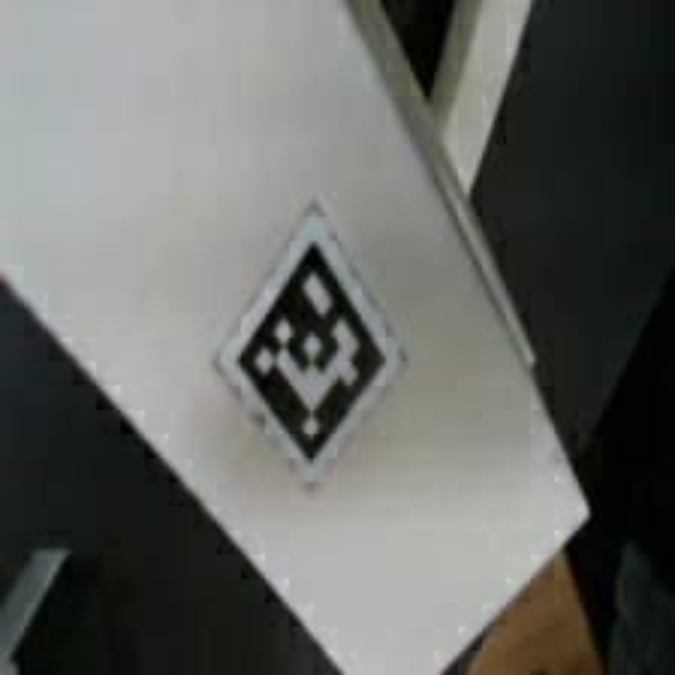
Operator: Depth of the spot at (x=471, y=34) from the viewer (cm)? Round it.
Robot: 21 cm
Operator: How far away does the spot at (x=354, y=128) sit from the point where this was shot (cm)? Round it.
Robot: 8 cm
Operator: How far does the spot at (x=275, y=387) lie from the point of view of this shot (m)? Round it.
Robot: 0.09 m
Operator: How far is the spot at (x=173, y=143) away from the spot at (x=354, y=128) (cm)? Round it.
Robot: 3 cm
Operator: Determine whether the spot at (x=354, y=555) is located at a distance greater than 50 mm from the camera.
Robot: yes
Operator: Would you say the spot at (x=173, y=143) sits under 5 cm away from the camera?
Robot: no
